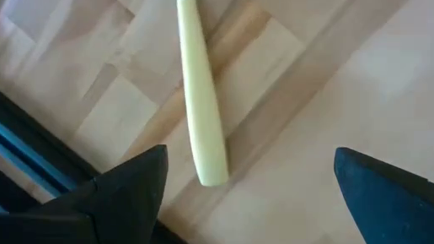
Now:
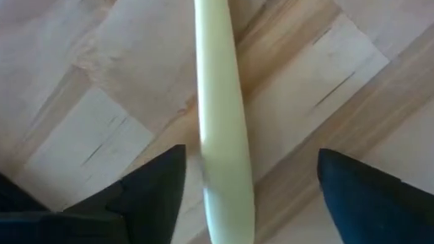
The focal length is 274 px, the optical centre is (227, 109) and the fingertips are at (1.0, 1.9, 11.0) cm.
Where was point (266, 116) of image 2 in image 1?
[230, 90]
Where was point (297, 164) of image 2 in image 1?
[254, 120]
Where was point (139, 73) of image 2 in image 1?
[147, 65]
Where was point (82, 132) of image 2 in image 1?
[112, 106]
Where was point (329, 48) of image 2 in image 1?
[266, 40]
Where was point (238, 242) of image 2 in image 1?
[218, 178]
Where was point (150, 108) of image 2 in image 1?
[155, 87]
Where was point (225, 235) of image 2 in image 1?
[209, 172]
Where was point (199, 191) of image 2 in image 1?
[190, 144]
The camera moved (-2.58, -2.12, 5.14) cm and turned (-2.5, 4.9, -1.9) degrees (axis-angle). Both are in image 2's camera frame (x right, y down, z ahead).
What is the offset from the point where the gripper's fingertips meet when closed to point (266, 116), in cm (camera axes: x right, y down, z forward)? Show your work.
Same point in image 1: (230, 90)
Lens distortion: small
Corrected for the turn = (230, 90) rotated by (2.5, -4.9, 1.9) degrees = (207, 78)
Shift in x = 207 - 266 = -59 px
Pixels from centre = 207 - 227 = -20 px
Depth = (focal length * move right - pixels from centre * move ahead) / shift = (274 * (-2.58) - (-20) * 5.14) / (-59) = (-706.92 - (-102.8)) / (-59) = -604.12 / (-59) = 10.2 cm
Right of the camera = (x - centre x) * depth / focal length = (266 - 227) * 10.2 / 274 = 1.5 cm
Down from the camera = (y - centre y) * depth / focal length = (116 - 109) * 10.2 / 274 = 0.3 cm
Offset = (right, down, depth) - fingertips = (1.5, 0.3, 10.2) - (1.0, 1.9, 11.0) = (0.5, -1.6, -0.8) cm
Between the fingers? maybe
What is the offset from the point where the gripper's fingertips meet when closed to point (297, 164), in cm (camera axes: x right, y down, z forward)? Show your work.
Same point in image 1: (254, 120)
Lens distortion: small
Corrected for the turn = (254, 120) rotated by (2.5, -4.9, 1.9) degrees = (230, 109)
Shift in x = 230 - 297 = -67 px
Pixels from centre = 230 - 227 = 3 px
Depth = (focal length * move right - pixels from centre * move ahead) / shift = (274 * (-2.58) - 3 * 5.14) / (-67) = (-706.92 - 15.42) / (-67) = -722.34 / (-67) = 10.8 cm
Right of the camera = (x - centre x) * depth / focal length = (297 - 227) * 10.8 / 274 = 2.8 cm
Down from the camera = (y - centre y) * depth / focal length = (164 - 109) * 10.8 / 274 = 2.2 cm
Offset = (right, down, depth) - fingertips = (2.8, 2.2, 10.8) - (1.0, 1.9, 11.0) = (1.8, 0.3, -0.2) cm
Between the fingers? yes
